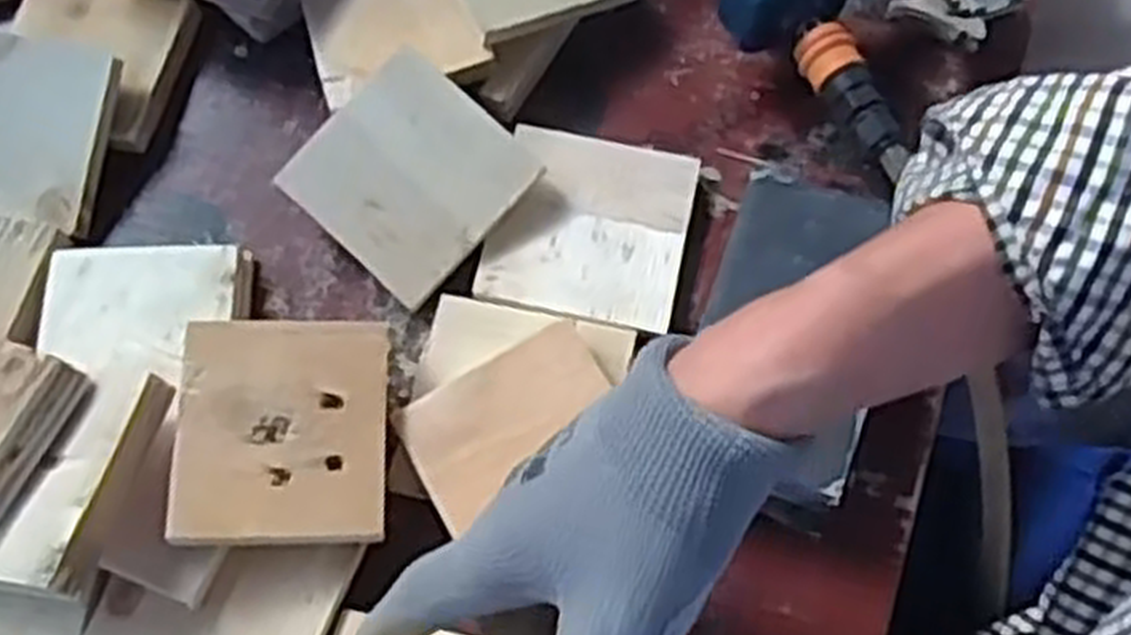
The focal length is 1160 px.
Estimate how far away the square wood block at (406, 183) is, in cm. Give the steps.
Edge pixels: (477, 104), (342, 251)
Actual size ≈ 9.2 cm
Apparent size = √((477 - 342)² + (251 - 104)²) = 200 px
Depth = focal length · actual size / apparent size = 1160 · 9.2 / 200 = 53.4 cm
